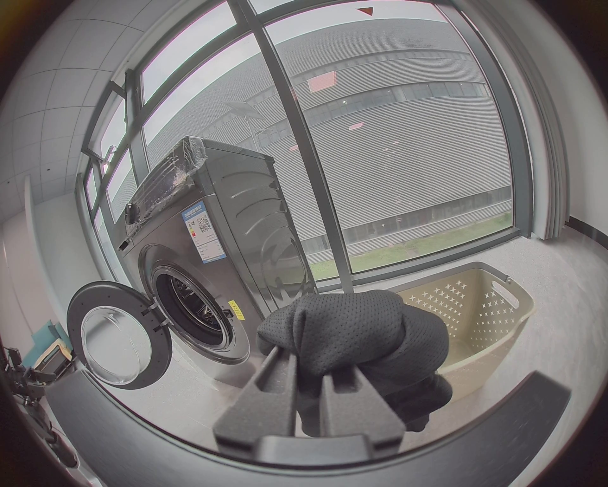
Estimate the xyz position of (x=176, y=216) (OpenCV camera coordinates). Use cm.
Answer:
(-25.5, -5.4, 27.6)

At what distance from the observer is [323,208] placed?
2.797 feet

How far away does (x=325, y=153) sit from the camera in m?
0.867

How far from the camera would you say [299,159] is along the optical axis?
2.867 ft

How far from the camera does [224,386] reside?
580 mm

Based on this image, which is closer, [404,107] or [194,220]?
[194,220]

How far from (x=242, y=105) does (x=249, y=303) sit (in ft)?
3.674

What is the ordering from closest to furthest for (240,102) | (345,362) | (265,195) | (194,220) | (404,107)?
(345,362), (194,220), (265,195), (404,107), (240,102)

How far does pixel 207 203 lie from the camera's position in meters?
0.256

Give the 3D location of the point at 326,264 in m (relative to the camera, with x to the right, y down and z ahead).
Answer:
(0.154, 0.149, 1.110)

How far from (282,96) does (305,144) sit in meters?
0.303

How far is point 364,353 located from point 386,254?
1.087 m

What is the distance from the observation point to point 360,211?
0.955 meters

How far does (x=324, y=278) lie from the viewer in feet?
3.794

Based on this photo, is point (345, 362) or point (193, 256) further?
point (193, 256)

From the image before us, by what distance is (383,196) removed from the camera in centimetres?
89.7

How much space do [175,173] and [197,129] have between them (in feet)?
3.554

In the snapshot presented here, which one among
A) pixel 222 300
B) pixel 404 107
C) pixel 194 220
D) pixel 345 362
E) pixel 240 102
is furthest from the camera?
pixel 240 102

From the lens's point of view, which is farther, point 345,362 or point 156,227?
point 156,227

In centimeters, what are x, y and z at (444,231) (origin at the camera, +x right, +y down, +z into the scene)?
(93.3, -7.8, 89.0)

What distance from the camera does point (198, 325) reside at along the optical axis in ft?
1.735

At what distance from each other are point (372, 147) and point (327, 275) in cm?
86.1

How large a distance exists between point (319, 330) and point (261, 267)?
30.5 centimetres
